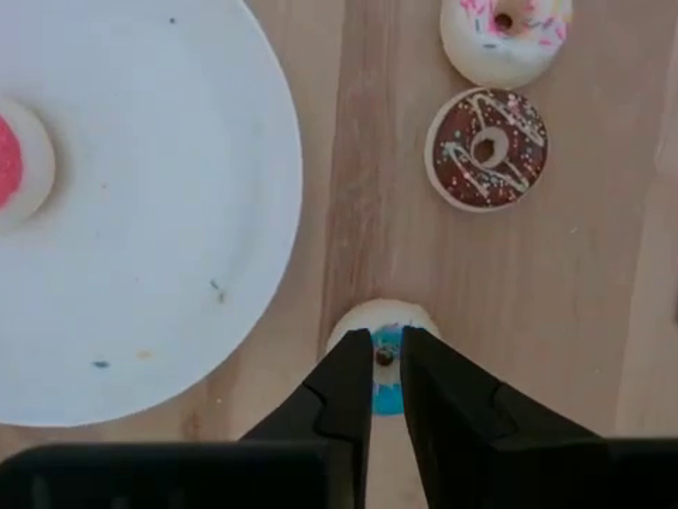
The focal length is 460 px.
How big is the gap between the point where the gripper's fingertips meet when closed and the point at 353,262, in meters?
0.09

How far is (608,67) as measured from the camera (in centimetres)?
19.3

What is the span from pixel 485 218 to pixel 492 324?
0.05m

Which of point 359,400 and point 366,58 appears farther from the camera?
point 366,58

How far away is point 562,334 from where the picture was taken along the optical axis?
205 mm

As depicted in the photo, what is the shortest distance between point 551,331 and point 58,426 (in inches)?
8.37

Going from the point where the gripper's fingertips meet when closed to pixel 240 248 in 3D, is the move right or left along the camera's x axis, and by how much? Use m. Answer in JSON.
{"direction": "left", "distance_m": 0.049}

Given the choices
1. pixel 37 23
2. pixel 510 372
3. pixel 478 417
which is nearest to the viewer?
pixel 478 417

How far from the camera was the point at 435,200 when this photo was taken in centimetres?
19.5

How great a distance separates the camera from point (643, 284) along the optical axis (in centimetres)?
20.4

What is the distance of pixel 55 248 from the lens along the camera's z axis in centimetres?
18.1

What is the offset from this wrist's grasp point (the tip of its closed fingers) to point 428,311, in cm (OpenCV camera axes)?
(2.9, 0.5, 9.1)

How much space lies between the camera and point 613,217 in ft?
0.66

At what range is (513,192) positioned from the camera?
0.586 ft

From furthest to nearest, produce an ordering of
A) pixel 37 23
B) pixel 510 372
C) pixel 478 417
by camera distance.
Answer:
pixel 510 372
pixel 37 23
pixel 478 417

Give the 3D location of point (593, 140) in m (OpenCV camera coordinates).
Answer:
(0.110, -0.049, 0.196)

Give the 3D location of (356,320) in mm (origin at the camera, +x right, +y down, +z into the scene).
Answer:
(7, 27, 191)

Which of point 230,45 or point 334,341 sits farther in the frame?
point 334,341

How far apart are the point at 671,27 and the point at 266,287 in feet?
0.66

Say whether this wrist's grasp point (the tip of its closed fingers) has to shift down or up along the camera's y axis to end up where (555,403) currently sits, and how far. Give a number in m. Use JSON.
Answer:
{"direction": "down", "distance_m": 0.048}

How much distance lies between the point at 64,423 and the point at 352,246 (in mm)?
137

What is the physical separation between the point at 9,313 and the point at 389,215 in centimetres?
15.7

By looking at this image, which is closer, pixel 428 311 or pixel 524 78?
pixel 524 78

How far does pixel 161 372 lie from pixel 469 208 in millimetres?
141

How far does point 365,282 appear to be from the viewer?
19.7cm

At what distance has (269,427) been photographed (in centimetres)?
6.1

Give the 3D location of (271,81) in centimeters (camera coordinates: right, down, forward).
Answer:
(-2.5, -6.5, 17.1)
